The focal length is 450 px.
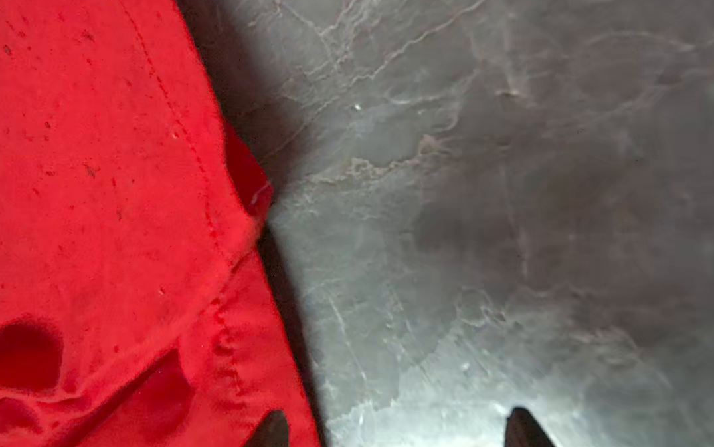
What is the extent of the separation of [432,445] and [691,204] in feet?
0.310

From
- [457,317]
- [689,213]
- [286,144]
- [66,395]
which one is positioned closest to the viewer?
[689,213]

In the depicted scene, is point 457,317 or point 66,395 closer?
point 457,317

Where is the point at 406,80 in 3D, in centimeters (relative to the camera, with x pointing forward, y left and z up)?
(12.9, -1.5, 4.0)

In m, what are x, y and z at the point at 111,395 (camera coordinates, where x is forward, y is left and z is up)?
(0.179, 0.090, -0.058)

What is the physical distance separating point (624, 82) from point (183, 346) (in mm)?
153

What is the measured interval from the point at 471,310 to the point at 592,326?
0.031 m

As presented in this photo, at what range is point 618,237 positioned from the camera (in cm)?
10.8

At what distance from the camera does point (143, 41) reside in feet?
0.490

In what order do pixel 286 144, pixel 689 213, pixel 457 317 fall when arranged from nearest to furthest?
1. pixel 689 213
2. pixel 457 317
3. pixel 286 144

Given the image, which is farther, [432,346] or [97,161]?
[97,161]

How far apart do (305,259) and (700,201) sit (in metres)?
0.112

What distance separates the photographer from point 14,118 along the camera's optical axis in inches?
7.28

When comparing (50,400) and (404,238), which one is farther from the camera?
(50,400)

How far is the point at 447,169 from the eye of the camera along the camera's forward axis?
0.414 feet

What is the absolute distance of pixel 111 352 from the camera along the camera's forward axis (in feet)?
0.547

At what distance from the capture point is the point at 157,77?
0.149m

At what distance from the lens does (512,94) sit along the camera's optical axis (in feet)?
0.379

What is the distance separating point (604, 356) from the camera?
113 mm

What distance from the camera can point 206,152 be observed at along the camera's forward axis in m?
0.143

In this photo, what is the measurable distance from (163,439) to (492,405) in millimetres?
112

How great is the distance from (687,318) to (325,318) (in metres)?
0.101

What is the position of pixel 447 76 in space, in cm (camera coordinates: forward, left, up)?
(12.3, -2.6, 3.9)
